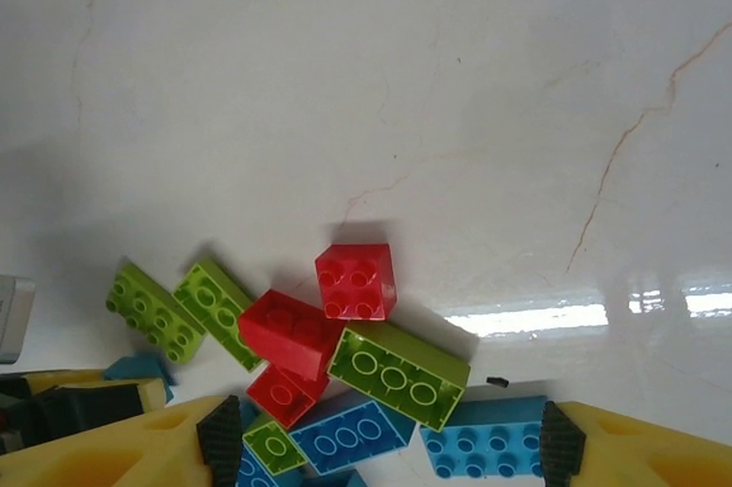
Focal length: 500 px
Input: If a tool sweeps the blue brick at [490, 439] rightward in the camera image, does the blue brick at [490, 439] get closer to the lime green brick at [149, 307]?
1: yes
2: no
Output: 2
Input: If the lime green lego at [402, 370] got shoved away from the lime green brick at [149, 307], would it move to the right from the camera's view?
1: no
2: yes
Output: 2
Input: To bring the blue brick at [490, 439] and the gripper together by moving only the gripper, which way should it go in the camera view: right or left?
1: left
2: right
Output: 2
